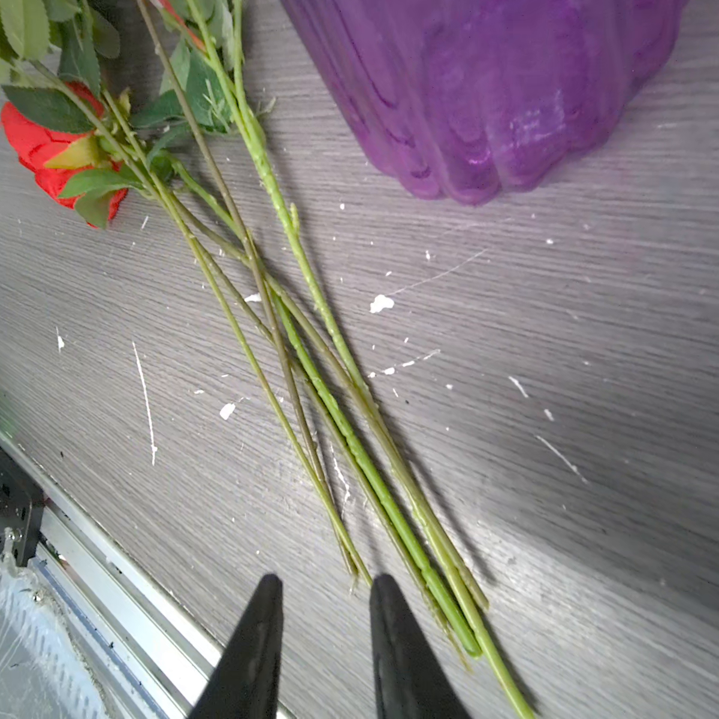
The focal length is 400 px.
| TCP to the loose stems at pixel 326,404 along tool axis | 9.9 cm |
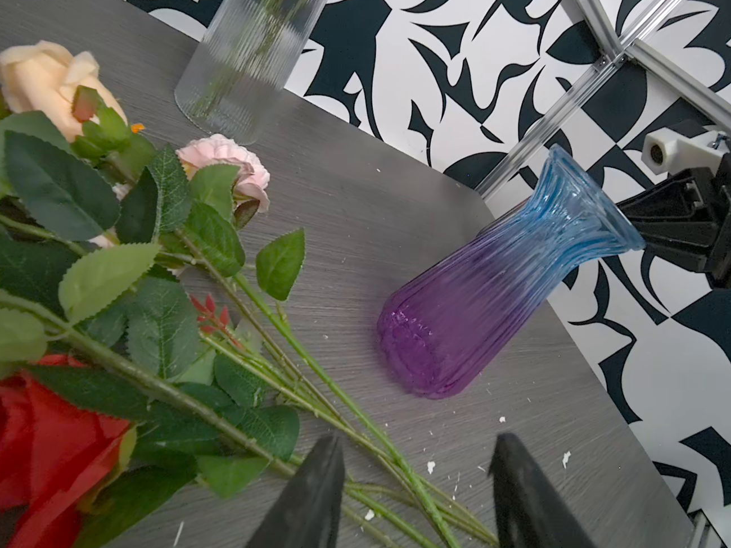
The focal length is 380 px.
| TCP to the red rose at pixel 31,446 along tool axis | 2.3 cm |
